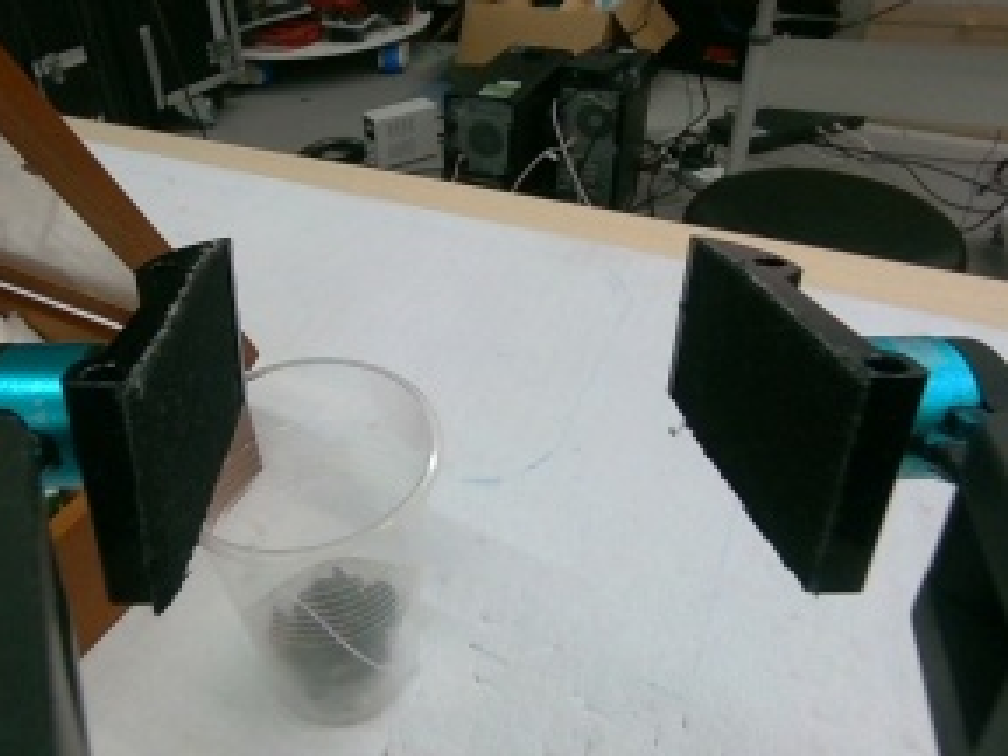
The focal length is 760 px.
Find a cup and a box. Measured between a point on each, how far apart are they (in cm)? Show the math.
Cup: pixel (334, 456), depth ≈ 23.3 cm
Box: pixel (540, 12), depth ≈ 240.7 cm
Difference in the image plane ≈ 116.0 cm
Depth difference = 240.7 - 23.3 = 217.4 cm
Straight-line distance = √(difference in the image plane² + depth difference²) = √(116.0² + 217.4²) = 246.4 cm
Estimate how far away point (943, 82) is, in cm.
150.8
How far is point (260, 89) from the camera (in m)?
2.856
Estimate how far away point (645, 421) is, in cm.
32.5
